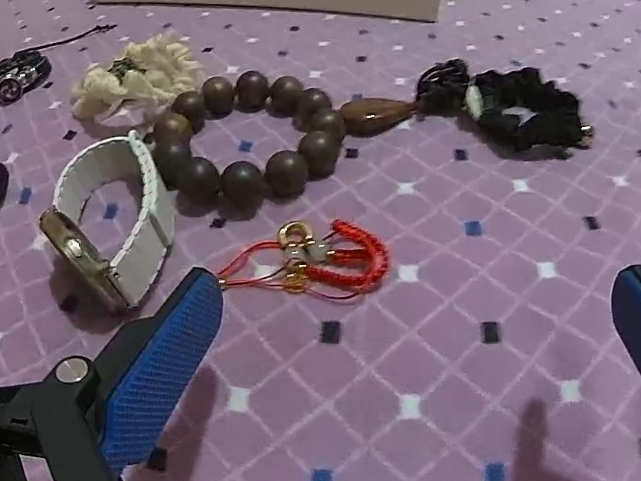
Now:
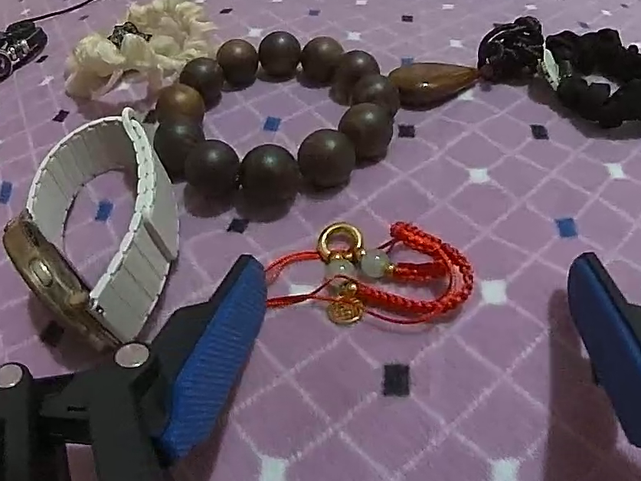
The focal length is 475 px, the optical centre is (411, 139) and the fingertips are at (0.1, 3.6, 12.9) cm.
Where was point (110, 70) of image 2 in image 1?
[113, 99]
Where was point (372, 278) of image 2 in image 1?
[316, 261]
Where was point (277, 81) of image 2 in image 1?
[250, 112]
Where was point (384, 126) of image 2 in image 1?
[333, 149]
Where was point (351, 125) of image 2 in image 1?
[307, 148]
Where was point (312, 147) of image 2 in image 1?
[274, 164]
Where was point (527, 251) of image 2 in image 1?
[438, 244]
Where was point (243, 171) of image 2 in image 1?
[222, 182]
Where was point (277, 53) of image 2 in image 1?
[250, 89]
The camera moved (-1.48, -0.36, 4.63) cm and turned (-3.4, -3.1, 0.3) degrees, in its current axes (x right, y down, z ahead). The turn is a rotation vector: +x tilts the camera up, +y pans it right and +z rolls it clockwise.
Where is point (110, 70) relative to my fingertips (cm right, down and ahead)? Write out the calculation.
Match in image 1: (113, 99)
Lens distortion: too large to triangulate
Estimated depth ≈ 16.5 cm
Right of the camera ≈ -12.4 cm
Down from the camera ≈ -2.8 cm
From the fingertips = (right, down, depth) - fingertips = (-12.4, -2.8, 16.5) - (0.1, 3.6, 12.9) = (-12.5, -6.4, 3.6) cm
Between the fingers? no
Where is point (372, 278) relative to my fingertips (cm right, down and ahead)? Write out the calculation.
Match in image 1: (316, 261)
Lens distortion: small
Corrected for the turn = (316, 261) rotated by (3.4, 3.1, -0.3) degrees = (344, 231)
Parallax in y = 231 - 278 = -47 px
Pixels from centre = 231 - 139 = 92 px
Depth = (focal length × move down - pixels from centre × move ahead) / parallax = (475 × (-0.36) - 92 × 4.63) / (-47) = (-171 - 425.96) / (-47) = -596.96 / (-47) = 12.7 cm
Right of the camera ≈ -1.1 cm
Down from the camera ≈ 3.9 cm
From the fingertips = (right, down, depth) - fingertips = (-1.1, 3.9, 12.7) - (0.1, 3.6, 12.9) = (-1.2, 0.3, -0.2) cm
Between the fingers? yes
